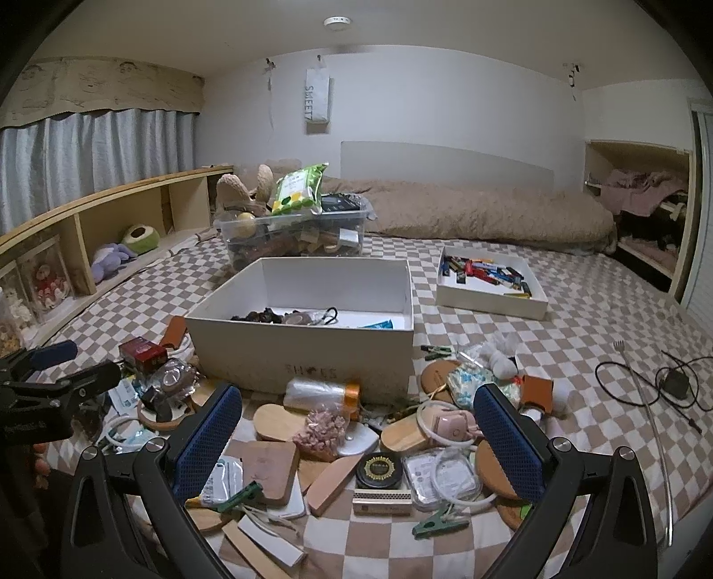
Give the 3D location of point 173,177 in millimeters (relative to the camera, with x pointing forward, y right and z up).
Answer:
(803, -724, 503)

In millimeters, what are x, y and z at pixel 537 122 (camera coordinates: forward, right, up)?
(1000, 965, 995)

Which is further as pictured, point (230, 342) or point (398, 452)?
point (230, 342)

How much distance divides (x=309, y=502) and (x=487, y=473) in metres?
0.181

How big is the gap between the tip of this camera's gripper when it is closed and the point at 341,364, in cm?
19.5

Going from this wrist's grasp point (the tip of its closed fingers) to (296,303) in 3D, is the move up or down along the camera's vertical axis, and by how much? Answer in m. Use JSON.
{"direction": "up", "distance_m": 0.041}

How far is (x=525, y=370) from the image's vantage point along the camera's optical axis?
394mm

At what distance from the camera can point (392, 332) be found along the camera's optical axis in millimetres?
294

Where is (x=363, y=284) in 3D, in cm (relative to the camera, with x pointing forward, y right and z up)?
(55.1, 0.9, 4.3)

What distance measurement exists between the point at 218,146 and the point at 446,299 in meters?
1.502

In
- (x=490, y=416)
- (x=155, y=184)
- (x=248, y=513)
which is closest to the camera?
(x=490, y=416)

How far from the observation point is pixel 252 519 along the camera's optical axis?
183 millimetres

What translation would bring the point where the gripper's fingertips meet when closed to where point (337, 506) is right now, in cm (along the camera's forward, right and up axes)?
(9.1, -2.3, -16.3)

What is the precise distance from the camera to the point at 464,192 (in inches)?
41.38

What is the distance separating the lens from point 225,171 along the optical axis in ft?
3.819

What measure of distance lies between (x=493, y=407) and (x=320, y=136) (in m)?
1.454

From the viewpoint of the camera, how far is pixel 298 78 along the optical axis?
3.415ft

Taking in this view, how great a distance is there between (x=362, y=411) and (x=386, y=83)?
1.433m

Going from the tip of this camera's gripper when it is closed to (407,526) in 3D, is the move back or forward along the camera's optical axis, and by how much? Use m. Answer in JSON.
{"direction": "forward", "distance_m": 0.066}

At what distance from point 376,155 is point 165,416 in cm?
135.1

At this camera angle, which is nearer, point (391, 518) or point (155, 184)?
point (391, 518)

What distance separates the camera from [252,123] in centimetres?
117.5

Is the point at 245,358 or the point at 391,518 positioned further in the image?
the point at 245,358

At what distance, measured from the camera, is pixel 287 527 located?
0.192 metres

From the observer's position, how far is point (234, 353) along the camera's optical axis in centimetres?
34.0

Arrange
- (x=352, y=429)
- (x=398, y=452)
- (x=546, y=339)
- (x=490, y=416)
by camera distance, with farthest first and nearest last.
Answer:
(x=546, y=339)
(x=352, y=429)
(x=398, y=452)
(x=490, y=416)

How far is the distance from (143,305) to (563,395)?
889mm
